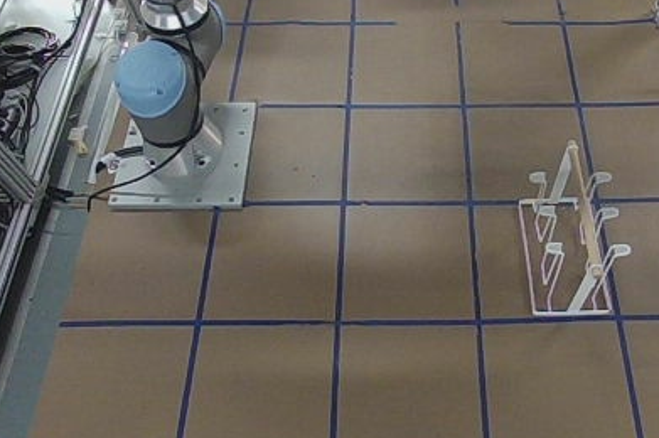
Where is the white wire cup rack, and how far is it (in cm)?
(563, 231), 114.7 cm
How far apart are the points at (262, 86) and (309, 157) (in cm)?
21.8
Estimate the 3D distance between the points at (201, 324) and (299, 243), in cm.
22.1
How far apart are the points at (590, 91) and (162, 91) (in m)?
0.85
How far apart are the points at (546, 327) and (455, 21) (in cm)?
75.6
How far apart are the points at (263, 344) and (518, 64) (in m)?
0.80
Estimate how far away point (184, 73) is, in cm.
104.6
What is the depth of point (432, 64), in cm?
135.5
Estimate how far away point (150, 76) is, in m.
1.02
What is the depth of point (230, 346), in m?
1.04
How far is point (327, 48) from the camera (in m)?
1.39
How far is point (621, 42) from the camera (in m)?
1.39
